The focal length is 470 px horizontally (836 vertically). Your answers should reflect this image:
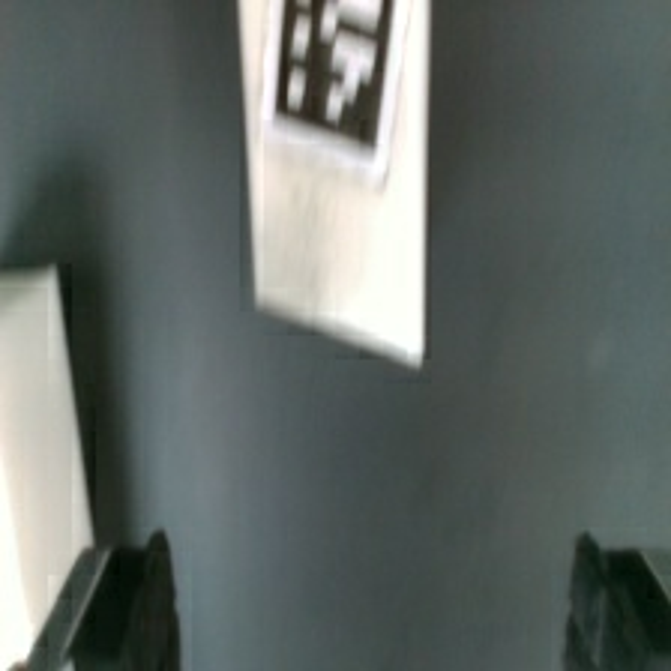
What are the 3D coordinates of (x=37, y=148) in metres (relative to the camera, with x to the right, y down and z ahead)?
(-0.081, -0.027, 0.127)

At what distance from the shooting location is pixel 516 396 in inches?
5.45

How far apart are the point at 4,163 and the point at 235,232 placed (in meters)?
0.063

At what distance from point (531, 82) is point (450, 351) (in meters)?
0.045

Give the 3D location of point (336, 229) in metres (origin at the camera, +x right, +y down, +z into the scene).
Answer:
(-0.001, -0.011, 0.093)

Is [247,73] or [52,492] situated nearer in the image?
[247,73]

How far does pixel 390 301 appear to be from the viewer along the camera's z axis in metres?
0.096

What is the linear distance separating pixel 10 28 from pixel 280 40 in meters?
0.083

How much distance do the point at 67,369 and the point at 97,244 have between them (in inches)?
0.92

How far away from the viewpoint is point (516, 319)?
13.4cm

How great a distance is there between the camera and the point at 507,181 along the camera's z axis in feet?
0.418

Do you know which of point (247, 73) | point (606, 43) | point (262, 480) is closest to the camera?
point (247, 73)

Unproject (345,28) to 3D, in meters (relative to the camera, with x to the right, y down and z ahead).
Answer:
(0.001, -0.031, 0.087)

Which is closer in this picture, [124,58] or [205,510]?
[124,58]

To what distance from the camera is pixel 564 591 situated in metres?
0.149

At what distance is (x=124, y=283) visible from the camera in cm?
13.3

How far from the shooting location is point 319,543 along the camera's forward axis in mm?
147

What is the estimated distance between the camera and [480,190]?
12.8cm

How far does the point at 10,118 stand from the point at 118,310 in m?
0.039

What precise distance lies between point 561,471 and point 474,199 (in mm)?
55

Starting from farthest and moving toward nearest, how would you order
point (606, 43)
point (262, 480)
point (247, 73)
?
point (262, 480) → point (606, 43) → point (247, 73)

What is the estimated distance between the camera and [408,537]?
0.481 feet

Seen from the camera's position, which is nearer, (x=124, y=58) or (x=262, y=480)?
(x=124, y=58)
